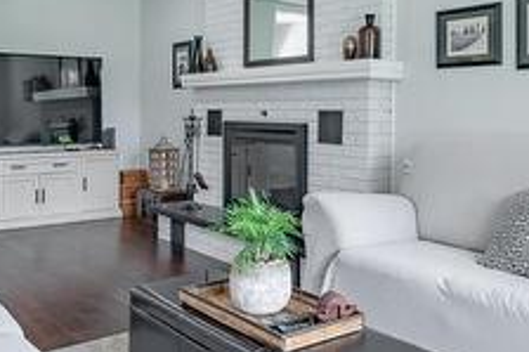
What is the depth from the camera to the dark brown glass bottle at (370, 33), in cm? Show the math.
Edges: (369, 13), (369, 59)
Actual size across the line of sight ≈ 28.1 cm
Size in pixels = 59 - 13 = 46 px
Focal length ≈ 610 px
Distance from the camera = focal length · actual size / size in pixels = 610 · 28.1 / 46 = 372.6 cm
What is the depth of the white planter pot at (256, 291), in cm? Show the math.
Edges: (227, 287), (293, 287)
Actual size across the line of sight ≈ 19.3 cm
Size in pixels = 293 - 227 = 66 px
Distance from the camera = focal length · actual size / size in pixels = 610 · 19.3 / 66 = 178.4 cm
